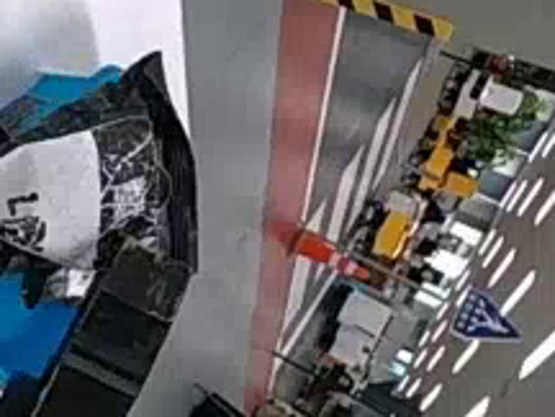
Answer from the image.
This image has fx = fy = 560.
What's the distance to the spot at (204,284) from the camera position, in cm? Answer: roughly 359.6 centimetres
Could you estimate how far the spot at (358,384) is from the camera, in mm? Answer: roughly 7857 millimetres
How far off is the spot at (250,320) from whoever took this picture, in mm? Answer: roughly 5219 millimetres
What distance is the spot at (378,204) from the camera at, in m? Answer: roughly 8.839 metres
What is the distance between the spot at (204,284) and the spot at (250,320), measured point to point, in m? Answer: roughly 1.726 metres
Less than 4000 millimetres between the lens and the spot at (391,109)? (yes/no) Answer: no
